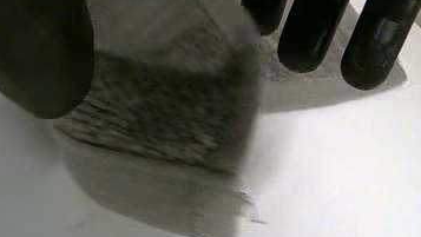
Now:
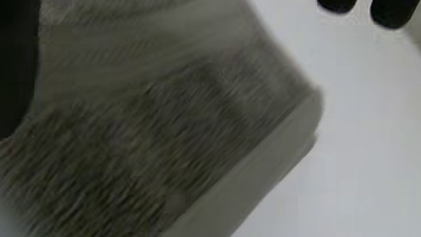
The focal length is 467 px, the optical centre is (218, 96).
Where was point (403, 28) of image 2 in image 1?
out of view
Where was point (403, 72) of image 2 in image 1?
out of view
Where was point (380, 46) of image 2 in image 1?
out of view
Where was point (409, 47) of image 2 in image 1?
out of view
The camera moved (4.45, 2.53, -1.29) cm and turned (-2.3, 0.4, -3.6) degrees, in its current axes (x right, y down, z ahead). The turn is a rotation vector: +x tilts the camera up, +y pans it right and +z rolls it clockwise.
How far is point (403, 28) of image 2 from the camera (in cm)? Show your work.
In image 1: out of view, so can't triangulate
Depth: about 59.6 cm
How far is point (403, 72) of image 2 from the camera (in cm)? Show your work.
In image 1: out of view, so can't triangulate
Depth: about 51.7 cm
